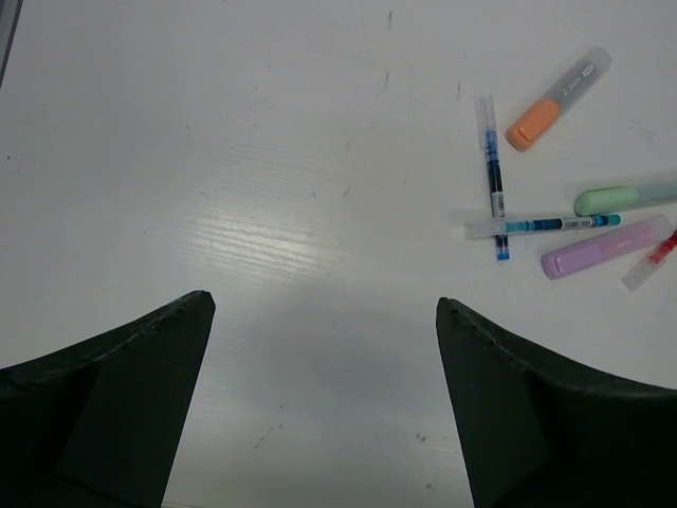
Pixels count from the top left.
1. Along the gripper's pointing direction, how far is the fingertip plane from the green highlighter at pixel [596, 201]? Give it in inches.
The green highlighter at pixel [596, 201] is 7.0in ahead.
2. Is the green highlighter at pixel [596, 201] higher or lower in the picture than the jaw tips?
The green highlighter at pixel [596, 201] is higher in the picture.
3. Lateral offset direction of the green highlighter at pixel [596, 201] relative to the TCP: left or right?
Right!
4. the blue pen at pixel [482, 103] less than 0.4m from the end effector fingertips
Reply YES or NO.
YES
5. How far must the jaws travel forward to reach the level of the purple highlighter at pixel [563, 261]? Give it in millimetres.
Looks like 137mm.
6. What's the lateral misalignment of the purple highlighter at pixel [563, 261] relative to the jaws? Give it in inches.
Maybe 7.6in right.
